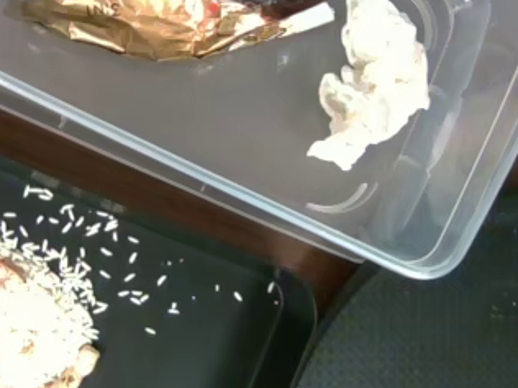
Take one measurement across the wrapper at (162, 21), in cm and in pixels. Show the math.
Real span ≈ 15.6 cm
Edges: (23, 18), (316, 26)
Span in the image = √((316 − 23)² + (26 − 18)²) = 293 px
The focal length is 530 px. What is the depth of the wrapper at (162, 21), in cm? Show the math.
Depth = focal length × real span / span in the image = 530 × 15.6 / 293 = 28.2 cm
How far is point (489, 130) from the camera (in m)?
0.243
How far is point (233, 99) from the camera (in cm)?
31.0
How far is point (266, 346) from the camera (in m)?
0.316
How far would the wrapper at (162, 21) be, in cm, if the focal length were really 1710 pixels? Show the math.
Depth = focal length × real span / span in the image = 1710 × 15.6 / 293 = 91.0 cm
